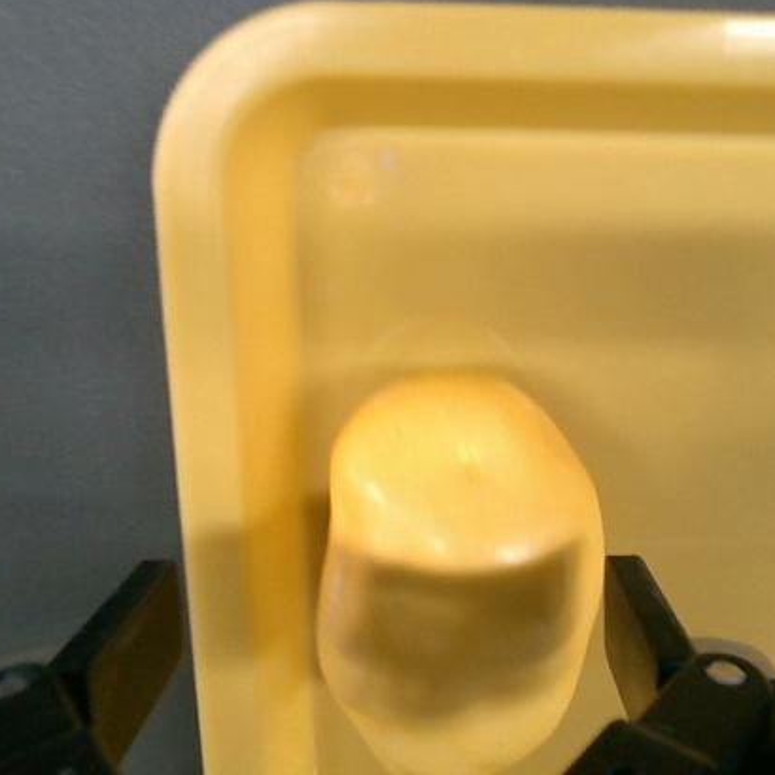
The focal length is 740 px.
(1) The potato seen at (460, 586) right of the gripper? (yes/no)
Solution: yes
